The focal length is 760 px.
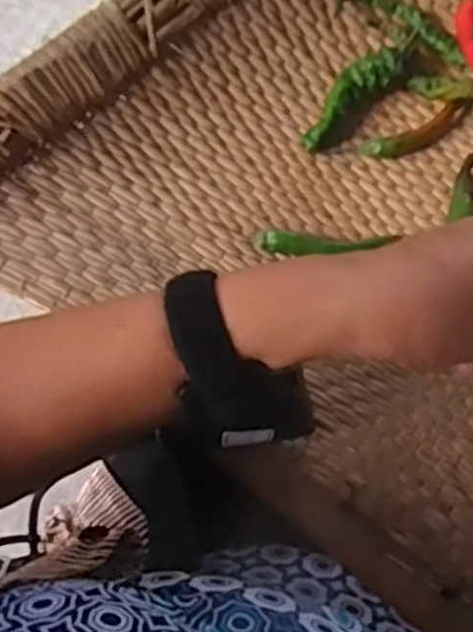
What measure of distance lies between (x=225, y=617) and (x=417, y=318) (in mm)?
132

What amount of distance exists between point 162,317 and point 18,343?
0.06 meters

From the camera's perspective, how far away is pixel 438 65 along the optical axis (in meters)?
0.48

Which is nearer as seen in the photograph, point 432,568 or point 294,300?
point 294,300

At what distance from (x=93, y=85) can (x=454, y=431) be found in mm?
276

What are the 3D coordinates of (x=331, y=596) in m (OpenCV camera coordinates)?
(0.044, 0.128, 0.348)

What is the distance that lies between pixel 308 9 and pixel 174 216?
0.532 feet

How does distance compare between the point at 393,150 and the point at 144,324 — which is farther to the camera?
the point at 393,150

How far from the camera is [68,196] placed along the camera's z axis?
0.44 meters

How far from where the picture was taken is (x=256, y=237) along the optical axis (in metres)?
0.44

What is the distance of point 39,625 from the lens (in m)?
0.25

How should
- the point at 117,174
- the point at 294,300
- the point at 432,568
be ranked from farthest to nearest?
the point at 117,174 → the point at 432,568 → the point at 294,300

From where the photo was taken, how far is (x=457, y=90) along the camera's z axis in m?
0.45

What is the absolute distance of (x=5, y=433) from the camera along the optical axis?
0.966 feet

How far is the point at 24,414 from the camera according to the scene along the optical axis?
11.58 inches

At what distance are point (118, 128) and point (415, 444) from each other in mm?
247

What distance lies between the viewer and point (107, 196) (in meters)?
0.45

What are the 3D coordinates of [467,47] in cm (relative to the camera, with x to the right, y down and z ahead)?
(14.8, -17.3, 47.1)

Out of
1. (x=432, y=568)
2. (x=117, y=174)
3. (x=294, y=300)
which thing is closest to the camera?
(x=294, y=300)

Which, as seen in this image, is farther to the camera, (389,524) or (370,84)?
(370,84)

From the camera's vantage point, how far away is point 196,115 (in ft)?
1.53

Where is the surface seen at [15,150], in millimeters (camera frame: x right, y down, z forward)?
(-117, -89, 427)
